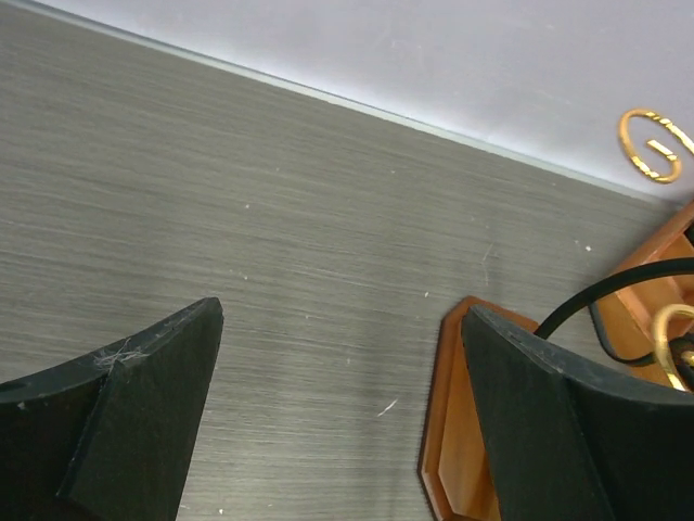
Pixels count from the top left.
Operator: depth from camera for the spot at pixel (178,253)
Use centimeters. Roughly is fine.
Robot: 37
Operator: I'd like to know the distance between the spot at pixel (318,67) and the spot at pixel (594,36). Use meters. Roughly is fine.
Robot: 0.29
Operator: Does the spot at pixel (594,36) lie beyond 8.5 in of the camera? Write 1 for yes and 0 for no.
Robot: 1
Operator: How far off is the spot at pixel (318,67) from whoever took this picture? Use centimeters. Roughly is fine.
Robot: 48
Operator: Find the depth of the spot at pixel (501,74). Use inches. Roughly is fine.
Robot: 19
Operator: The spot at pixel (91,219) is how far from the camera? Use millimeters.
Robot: 358
